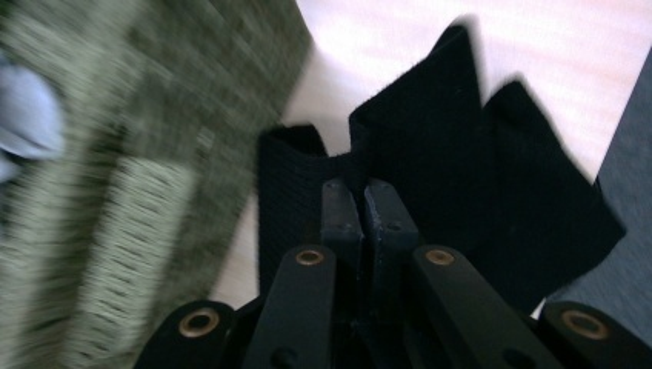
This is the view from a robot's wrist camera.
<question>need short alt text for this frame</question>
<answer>Gripper at black cloth on light surface</answer>
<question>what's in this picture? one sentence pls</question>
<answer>A dark robot gripper is over a piece of black fabric on a light wood-look surface, with a green woven item off to the left.</answer>
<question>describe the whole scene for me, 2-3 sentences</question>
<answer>Black gripper fingers with brass-coloured fittings at the joints come in from the bottom and meet a folded black knit fabric item on a pale wood-look surface. A blurry green woven or knitted item fills the left side, with something pale blue-grey at the far left edge. A grey surface shows at the right.</answer>
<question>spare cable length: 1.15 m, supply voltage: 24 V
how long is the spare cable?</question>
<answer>The spare cable is 1.15 m long.</answer>
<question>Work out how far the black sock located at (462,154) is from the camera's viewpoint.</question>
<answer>From where the picture was taken, the black sock located at (462,154) is about 0.163 metres away.</answer>
